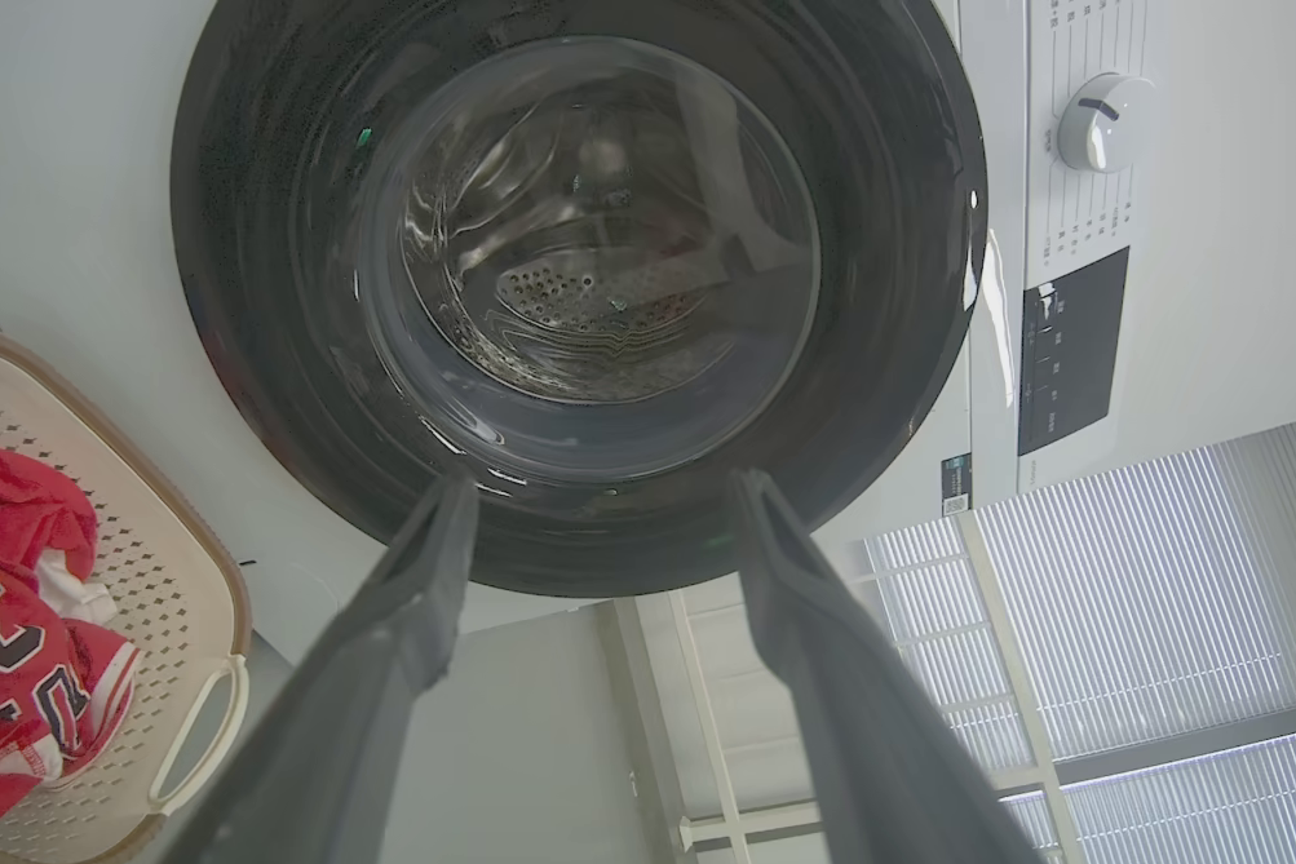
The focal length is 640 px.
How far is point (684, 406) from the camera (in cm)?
51.2
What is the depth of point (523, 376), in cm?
52.2
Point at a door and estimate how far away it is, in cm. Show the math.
Pixel: (259, 324)
Opposite edges: (186, 298), (973, 298)
Span in pixels = 973 − 186 = 787 px
Actual span ≈ 49.4 cm
Depth = focal length × actual span / span in pixels = 640 × 49.4 / 787 = 40.2 cm
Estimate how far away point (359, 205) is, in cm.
40.3
